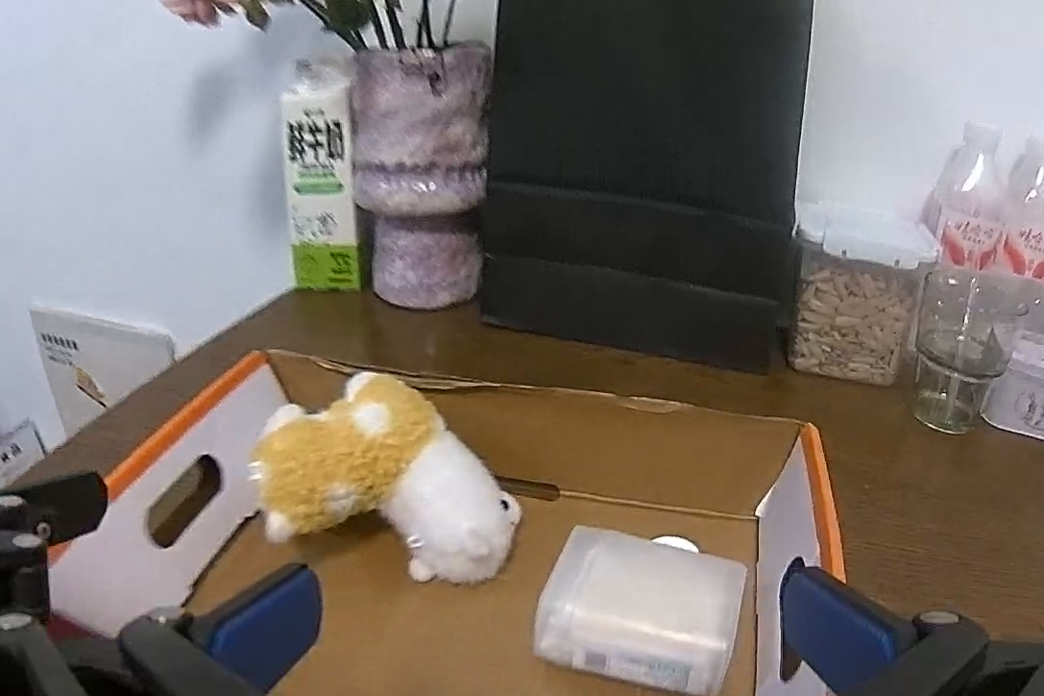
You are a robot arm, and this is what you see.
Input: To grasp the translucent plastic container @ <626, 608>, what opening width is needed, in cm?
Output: About 8.5 centimeters
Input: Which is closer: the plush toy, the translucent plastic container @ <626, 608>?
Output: The translucent plastic container
